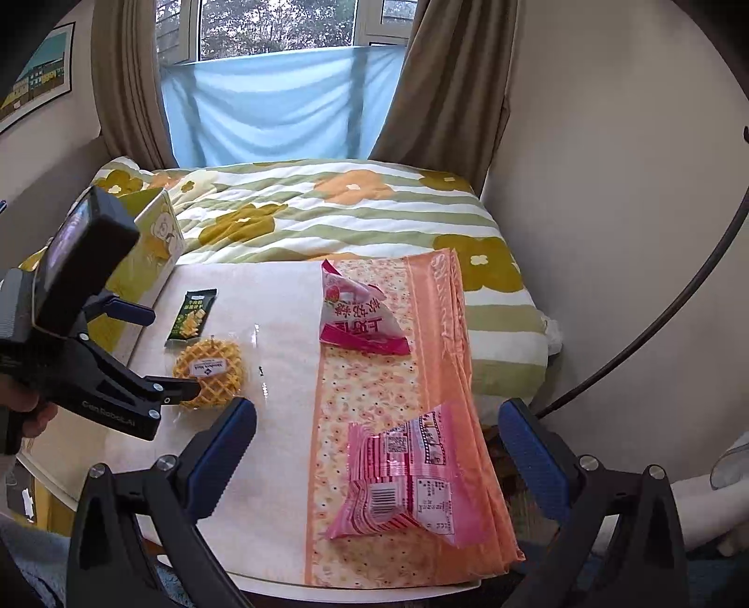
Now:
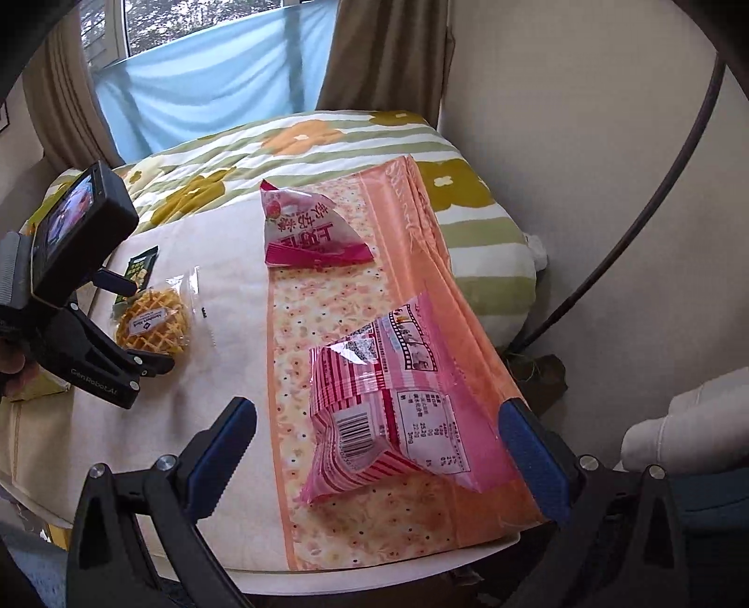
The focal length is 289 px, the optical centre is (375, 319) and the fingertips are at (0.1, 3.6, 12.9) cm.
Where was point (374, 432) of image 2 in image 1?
[398, 502]
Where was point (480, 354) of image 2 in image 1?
[478, 459]
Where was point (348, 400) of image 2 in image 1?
[383, 478]
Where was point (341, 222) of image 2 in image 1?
[389, 315]
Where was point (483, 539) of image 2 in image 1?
[453, 582]
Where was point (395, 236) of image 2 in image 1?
[431, 333]
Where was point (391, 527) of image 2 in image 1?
[388, 563]
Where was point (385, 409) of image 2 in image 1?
[407, 488]
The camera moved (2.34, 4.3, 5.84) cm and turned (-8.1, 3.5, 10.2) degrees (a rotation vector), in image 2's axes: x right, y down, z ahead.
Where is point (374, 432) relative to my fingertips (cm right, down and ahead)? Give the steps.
Same point in image 1: (398, 502)
Lens distortion: too large to triangulate
Depth by eye ~ 11.5 cm
Right of the camera ~ -0.1 cm
Down from the camera ~ 4.8 cm
From the fingertips = (right, down, depth) - fingertips = (-0.1, 4.8, 11.5) - (0.1, 3.6, 12.9) = (-0.2, 1.2, -1.4) cm
If I closed now, would that point be between the fingertips? yes
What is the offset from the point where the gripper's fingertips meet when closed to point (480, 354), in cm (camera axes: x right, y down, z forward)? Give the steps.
Same point in image 1: (478, 459)
Lens distortion: too large to triangulate
Depth by eye ~ 14.0 cm
Right of the camera ~ 5.3 cm
Down from the camera ~ 1.8 cm
From the fingertips = (right, down, depth) - fingertips = (5.3, 1.8, 14.0) - (0.1, 3.6, 12.9) = (5.2, -1.8, 1.1) cm
If I closed now, would that point be between the fingertips? no
